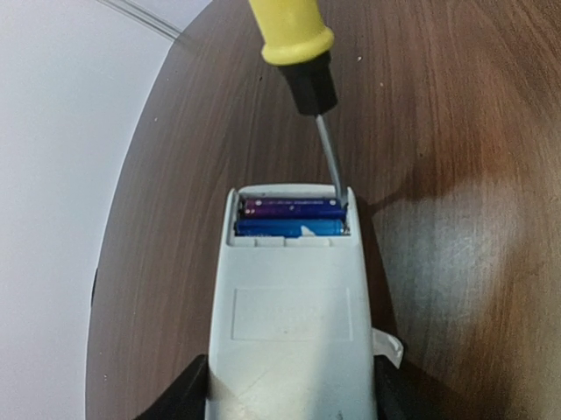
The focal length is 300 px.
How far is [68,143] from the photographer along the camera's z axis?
482 millimetres

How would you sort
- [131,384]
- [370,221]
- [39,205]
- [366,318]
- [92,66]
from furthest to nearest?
[92,66] → [39,205] → [131,384] → [370,221] → [366,318]

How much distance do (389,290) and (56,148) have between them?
2.115ft

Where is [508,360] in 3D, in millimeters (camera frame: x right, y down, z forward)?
(72, 46, 70)

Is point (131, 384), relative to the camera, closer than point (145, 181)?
Yes

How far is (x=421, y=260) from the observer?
10.3 cm

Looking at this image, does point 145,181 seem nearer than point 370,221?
No

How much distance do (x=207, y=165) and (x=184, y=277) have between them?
0.315 ft

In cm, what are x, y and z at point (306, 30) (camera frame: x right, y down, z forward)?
(0.4, -4.4, 5.9)

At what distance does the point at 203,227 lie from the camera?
0.716ft

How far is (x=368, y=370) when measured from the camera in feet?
0.263

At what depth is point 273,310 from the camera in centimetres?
9.3

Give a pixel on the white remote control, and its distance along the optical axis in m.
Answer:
(294, 323), 0.090 m

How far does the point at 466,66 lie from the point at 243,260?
0.128 meters

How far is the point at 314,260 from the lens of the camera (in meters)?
0.103

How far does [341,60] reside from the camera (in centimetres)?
16.4

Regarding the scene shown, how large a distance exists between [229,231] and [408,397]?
3.33 inches

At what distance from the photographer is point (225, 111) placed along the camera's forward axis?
0.252 m

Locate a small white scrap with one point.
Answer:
(391,348)
